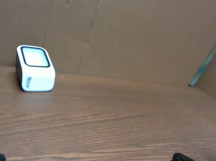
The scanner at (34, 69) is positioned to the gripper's left.
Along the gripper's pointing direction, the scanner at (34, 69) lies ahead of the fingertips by 37 centimeters.
